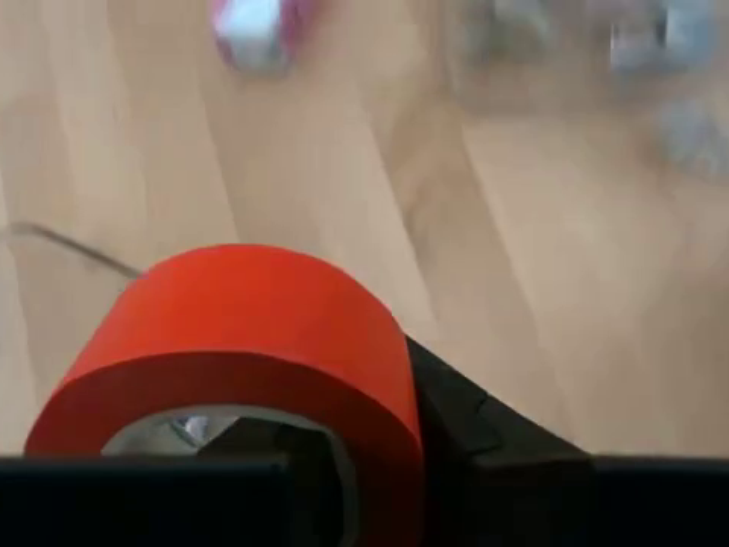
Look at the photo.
depth diff the spot at (67, 205) - the roll at (231, 365)	23.1 cm
the spot at (41, 263) camera range	28.4 cm
real distance the spot at (208, 128) to the roll at (231, 365)	27.1 cm
